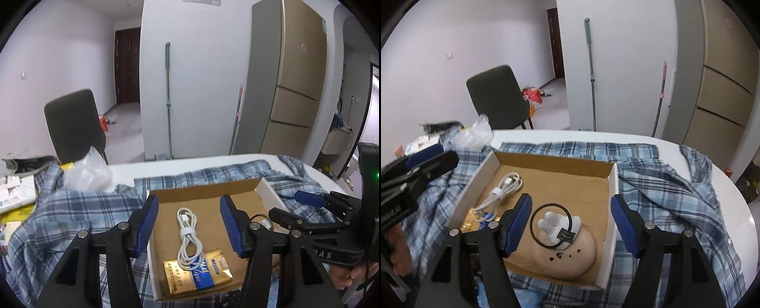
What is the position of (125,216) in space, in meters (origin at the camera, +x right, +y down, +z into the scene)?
(-0.111, 0.098, 0.223)

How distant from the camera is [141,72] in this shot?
101.1 centimetres

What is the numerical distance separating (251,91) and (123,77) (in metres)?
3.401

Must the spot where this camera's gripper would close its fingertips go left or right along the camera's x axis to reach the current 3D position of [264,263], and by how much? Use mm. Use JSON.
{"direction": "right", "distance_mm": 34}

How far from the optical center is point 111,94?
119.49 inches

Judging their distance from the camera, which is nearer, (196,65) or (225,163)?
(225,163)

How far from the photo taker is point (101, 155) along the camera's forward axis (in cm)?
98.9

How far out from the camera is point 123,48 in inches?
102.20

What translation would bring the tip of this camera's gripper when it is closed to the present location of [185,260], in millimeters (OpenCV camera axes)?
(-6, 102, 34)

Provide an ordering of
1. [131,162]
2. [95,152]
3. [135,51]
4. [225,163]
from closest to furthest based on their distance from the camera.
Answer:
[95,152]
[225,163]
[131,162]
[135,51]

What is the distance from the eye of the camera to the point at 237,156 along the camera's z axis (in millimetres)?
433

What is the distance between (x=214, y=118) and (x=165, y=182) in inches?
45.05

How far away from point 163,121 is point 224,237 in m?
1.220

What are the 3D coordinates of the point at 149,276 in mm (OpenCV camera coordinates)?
(-60, 173, 159)

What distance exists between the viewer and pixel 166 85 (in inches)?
43.73

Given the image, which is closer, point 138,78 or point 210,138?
point 210,138

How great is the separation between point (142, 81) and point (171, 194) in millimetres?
1135

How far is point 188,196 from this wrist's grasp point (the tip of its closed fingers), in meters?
0.147

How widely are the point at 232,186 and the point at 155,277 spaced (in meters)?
0.219

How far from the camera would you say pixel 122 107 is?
3.330 meters

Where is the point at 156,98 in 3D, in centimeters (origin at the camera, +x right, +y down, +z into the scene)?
(-27.9, -53.6, 116.2)

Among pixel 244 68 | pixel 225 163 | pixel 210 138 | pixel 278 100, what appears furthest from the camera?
pixel 210 138

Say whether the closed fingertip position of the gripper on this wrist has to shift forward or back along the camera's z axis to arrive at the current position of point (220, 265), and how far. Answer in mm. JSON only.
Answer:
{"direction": "forward", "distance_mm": 33}

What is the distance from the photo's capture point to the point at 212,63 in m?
1.032

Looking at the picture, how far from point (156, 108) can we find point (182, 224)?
46.44 inches

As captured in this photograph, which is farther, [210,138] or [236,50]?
[210,138]

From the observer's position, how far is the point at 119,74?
3.009 meters
